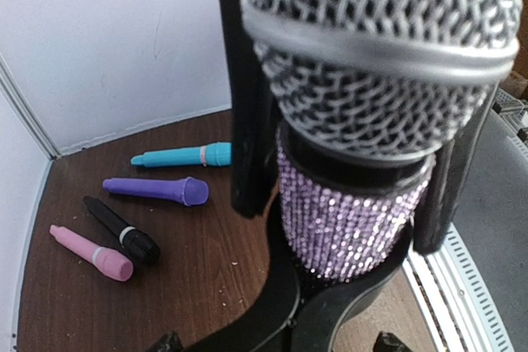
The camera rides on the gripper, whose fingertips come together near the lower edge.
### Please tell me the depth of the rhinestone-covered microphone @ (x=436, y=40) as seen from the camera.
About 3.9 cm

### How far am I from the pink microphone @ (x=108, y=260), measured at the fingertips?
About 41.7 cm

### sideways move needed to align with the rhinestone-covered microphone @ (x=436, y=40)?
Right by 2.6 cm

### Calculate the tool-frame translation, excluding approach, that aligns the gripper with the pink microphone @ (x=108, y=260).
Left by 27.3 cm and down by 16.9 cm

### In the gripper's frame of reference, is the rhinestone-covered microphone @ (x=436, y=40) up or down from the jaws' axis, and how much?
Up by 9.5 cm

